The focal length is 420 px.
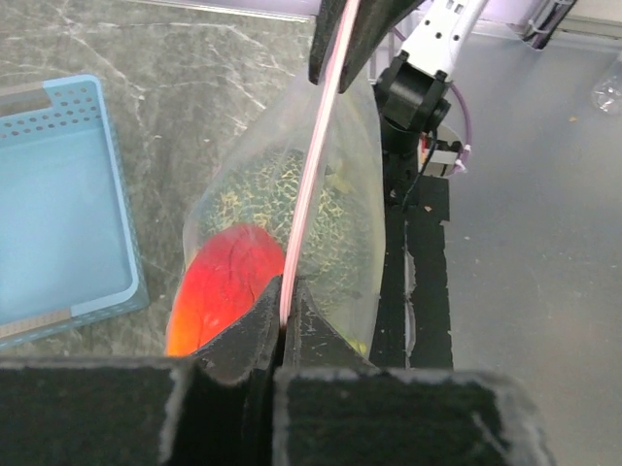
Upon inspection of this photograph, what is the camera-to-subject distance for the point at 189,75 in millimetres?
628

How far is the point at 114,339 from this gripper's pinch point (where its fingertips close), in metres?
0.392

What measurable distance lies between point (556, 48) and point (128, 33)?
715mm

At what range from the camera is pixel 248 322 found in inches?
3.91

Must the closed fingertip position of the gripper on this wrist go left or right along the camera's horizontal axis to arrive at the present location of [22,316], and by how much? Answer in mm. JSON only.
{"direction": "left", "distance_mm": 315}

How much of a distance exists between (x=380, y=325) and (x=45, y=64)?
1.991 feet

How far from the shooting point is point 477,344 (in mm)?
495

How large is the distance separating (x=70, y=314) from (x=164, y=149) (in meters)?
0.264

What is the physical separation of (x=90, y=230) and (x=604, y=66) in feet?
2.784

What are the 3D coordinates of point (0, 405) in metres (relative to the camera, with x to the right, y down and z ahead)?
(-0.024, 0.013, 0.032)

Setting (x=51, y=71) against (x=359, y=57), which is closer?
(x=359, y=57)

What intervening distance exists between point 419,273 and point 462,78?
13.81 inches

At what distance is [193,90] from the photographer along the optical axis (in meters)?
0.616

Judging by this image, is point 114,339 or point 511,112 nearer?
point 114,339

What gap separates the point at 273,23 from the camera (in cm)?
69.1

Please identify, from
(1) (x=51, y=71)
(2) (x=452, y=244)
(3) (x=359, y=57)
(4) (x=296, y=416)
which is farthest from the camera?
(1) (x=51, y=71)

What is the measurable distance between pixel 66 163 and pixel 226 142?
0.211 m

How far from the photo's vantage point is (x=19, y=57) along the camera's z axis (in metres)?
0.613

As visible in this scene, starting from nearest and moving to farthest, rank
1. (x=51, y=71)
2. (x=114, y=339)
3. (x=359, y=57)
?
(x=359, y=57) < (x=114, y=339) < (x=51, y=71)

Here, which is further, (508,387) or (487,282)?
(487,282)

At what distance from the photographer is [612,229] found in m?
0.581

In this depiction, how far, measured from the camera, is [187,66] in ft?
2.083

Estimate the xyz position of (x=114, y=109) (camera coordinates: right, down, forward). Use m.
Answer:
(-0.279, -0.175, 0.590)

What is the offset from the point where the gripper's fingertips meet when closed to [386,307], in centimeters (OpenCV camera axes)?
(9.7, 7.1, 35.4)

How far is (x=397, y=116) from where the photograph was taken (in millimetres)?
491

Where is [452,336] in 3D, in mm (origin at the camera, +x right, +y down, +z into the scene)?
(167, 123, 496)

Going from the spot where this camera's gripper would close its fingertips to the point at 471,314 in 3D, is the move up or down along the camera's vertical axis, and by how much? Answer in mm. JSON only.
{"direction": "down", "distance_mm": 80}
